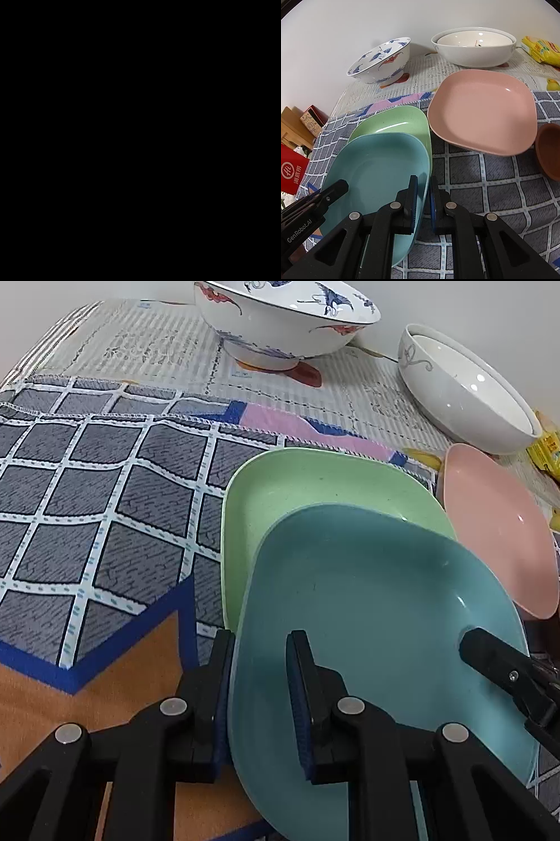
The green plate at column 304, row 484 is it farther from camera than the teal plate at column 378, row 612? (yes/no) Yes
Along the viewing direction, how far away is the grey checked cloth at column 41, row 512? 143 mm
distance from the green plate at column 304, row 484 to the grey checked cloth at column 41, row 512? 142 mm
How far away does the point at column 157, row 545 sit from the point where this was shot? 153 mm
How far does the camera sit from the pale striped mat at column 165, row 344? 256 mm
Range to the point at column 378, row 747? 64 mm
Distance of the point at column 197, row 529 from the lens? 170 mm
